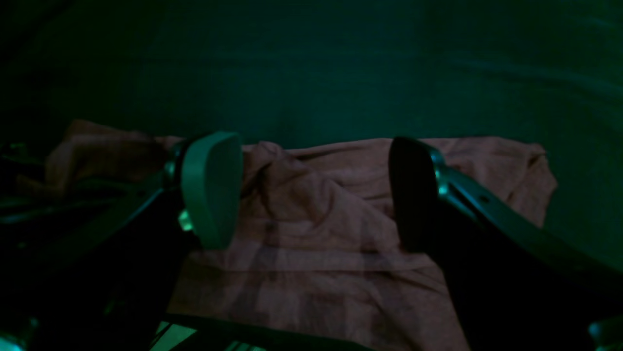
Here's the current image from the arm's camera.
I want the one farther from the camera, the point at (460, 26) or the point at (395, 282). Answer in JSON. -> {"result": "point at (460, 26)"}
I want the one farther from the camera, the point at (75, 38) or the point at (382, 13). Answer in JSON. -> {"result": "point at (75, 38)"}
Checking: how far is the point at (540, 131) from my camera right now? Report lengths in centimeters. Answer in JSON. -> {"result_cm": 22.7}
